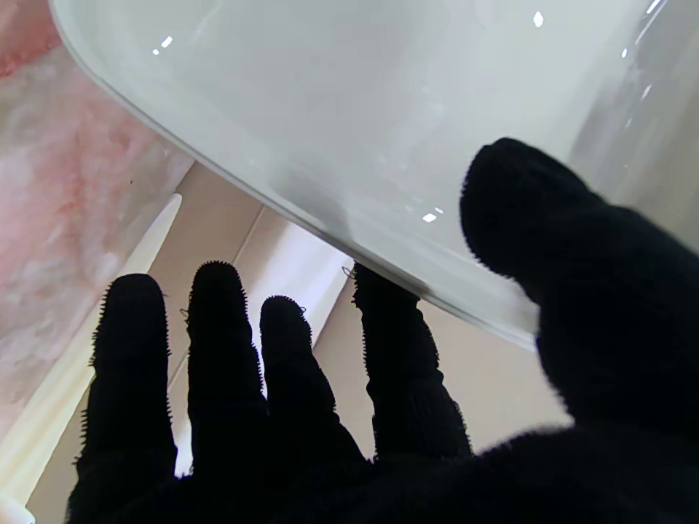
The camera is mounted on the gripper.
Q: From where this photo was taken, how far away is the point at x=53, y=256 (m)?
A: 0.24
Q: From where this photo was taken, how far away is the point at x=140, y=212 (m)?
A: 0.29
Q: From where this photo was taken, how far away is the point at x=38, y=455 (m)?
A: 0.28
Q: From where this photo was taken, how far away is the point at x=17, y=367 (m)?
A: 0.26
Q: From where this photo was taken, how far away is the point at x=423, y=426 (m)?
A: 0.10
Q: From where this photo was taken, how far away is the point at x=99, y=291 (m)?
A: 0.29
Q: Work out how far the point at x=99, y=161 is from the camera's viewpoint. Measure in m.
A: 0.24
